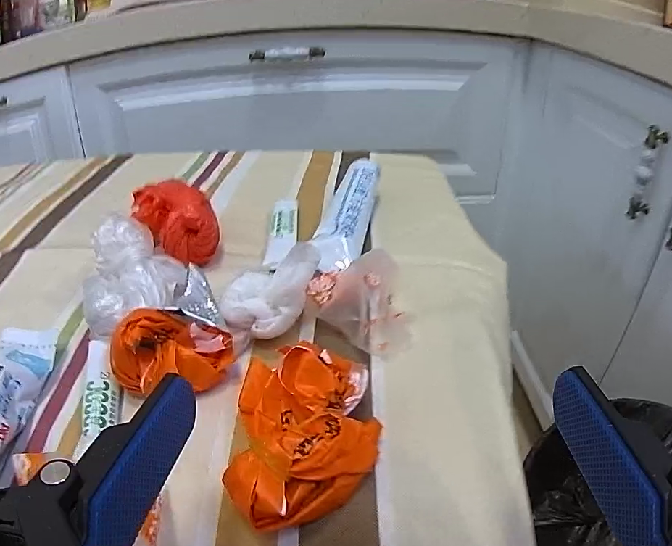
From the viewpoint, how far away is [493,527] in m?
0.14

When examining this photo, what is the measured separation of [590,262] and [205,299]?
563 millimetres

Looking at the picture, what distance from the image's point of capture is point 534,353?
78.5 cm

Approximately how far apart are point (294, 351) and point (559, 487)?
1.341 ft

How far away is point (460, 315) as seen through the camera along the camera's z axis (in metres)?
0.24

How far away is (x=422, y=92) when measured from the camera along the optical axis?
69.4cm

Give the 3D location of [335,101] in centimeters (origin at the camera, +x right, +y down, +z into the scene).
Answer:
(-0.4, -27.9, 69.2)

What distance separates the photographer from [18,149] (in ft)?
2.14

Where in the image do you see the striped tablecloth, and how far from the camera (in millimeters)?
(440,528), 144 millimeters

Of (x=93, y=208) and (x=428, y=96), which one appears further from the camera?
(x=428, y=96)

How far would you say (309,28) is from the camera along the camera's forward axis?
0.61 metres

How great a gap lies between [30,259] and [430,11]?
63.1 centimetres

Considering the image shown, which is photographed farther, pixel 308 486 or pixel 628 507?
pixel 308 486

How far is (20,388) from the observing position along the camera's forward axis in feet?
0.58

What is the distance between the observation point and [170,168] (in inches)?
17.65

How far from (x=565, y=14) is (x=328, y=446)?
0.65 meters

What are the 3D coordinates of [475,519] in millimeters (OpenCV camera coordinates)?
(51, 95, 146)

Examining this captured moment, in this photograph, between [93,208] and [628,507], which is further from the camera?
[93,208]
